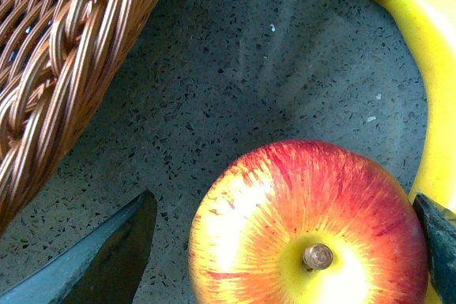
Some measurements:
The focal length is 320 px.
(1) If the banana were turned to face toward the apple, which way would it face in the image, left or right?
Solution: left
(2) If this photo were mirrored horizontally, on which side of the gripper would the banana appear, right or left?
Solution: left
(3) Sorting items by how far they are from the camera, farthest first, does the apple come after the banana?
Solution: yes
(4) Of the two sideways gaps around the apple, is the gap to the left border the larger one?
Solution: yes
